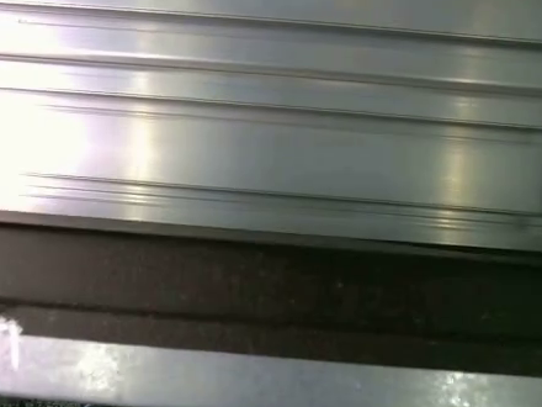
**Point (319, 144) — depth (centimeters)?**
~22.1 centimeters.

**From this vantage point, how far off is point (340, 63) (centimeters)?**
~22.3 centimeters.

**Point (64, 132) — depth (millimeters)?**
~223 millimeters.

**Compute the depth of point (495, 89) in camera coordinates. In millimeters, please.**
~221 millimeters.

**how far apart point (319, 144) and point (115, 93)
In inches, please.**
~3.8 inches.

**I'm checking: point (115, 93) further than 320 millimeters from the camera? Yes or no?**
No.

